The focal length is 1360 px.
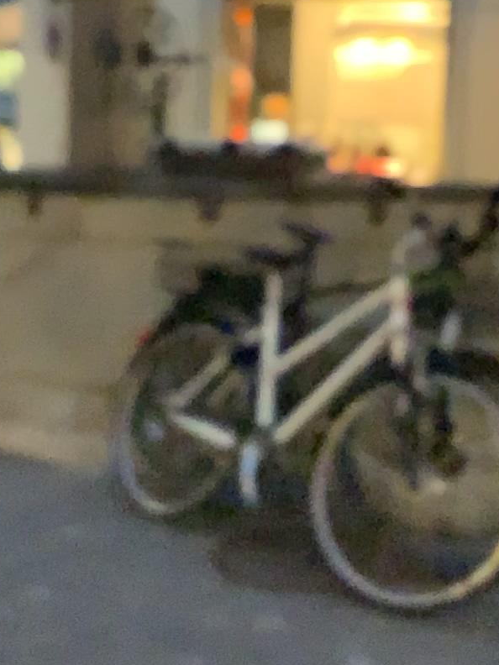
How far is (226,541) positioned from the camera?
171 inches

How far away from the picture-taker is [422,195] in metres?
4.22

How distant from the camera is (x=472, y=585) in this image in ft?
12.1

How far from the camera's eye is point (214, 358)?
4.61 meters

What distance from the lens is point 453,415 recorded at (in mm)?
3848

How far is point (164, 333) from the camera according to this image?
194 inches
